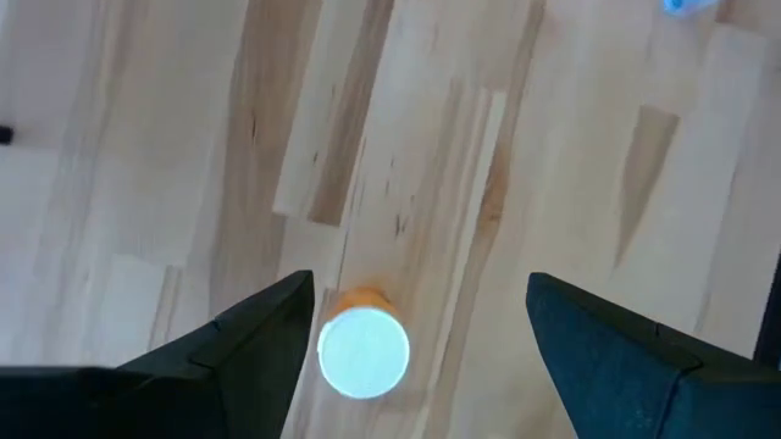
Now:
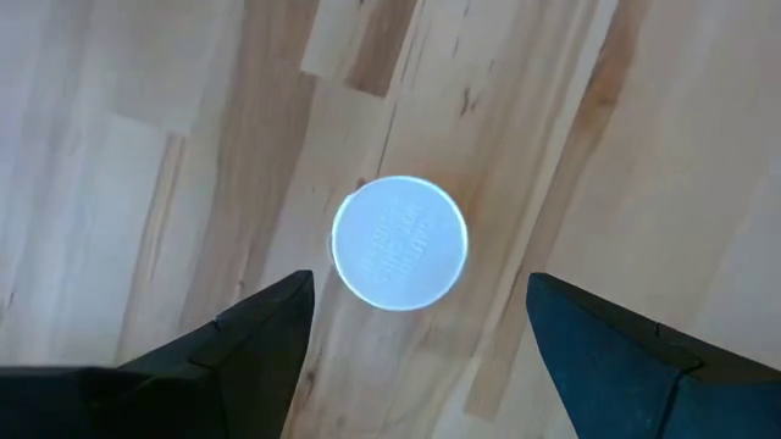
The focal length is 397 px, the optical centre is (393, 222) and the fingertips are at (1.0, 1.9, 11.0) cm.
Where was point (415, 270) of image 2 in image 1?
[375, 371]
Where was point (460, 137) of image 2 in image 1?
[396, 252]
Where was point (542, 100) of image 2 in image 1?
[451, 220]
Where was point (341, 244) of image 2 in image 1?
[324, 357]
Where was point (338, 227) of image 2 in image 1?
[323, 349]
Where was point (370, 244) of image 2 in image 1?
[345, 358]
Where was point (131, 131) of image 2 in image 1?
[134, 266]
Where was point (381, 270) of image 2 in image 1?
[352, 371]
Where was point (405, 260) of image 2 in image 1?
[369, 366]
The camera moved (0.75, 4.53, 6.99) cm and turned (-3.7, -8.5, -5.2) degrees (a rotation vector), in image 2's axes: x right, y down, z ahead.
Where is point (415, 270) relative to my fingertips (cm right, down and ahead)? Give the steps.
Match in image 1: (375, 371)
Lens distortion: small
With the camera's turn undone = (375, 371) rotated by (3.7, 8.5, 5.2) degrees = (422, 343)
Shift in y = 343 − 270 = 73 px
Pixels from centre = 343 − 222 = 121 px
Depth = (focal length × move down − pixels from centre × move ahead) / shift = (397 × 4.53 − 121 × 6.99) / 73 = (1798.41 − 845.79) / 73 = 952.62 / 73 = 13.0 cm
Right of the camera = (x − centre x) × depth / focal length = (415 − 393) × 13.0 / 397 = 0.7 cm
Down from the camera = (y − centre y) × depth / focal length = (270 − 222) × 13.0 / 397 = 1.6 cm
Offset = (right, down, depth) − fingertips = (0.7, 1.6, 13.0) − (1.0, 1.9, 11.0) = (-0.3, -0.3, 2.0) cm
Would the fingertips close on that exact spot? no
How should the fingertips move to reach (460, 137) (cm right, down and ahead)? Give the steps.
Match in image 1: (396, 252)
Lens distortion: small
With the camera's turn undone = (396, 252) rotated by (3.7, 8.5, 5.2) degrees = (454, 229)
Shift in y = 229 − 137 = 92 px
Pixels from centre = 229 − 222 = 7 px
Depth = (focal length × move down − pixels from centre × move ahead) / shift = (397 × 4.53 − 7 × 6.99) / 92 = (1798.41 − 48.93) / 92 = 1749.48 / 92 = 19.0 cm
Right of the camera = (x − centre x) × depth / focal length = (460 − 393) × 19.0 / 397 = 3.2 cm
Down from the camera = (y − centre y) × depth / focal length = (137 − 222) × 19.0 / 397 = -4.1 cm
Offset = (right, down, depth) − fingertips = (3.2, -4.1, 19.0) − (1.0, 1.9, 11.0) = (2.2, -6.0, 8.0) cm
Would the fingertips close on that exact spot? no
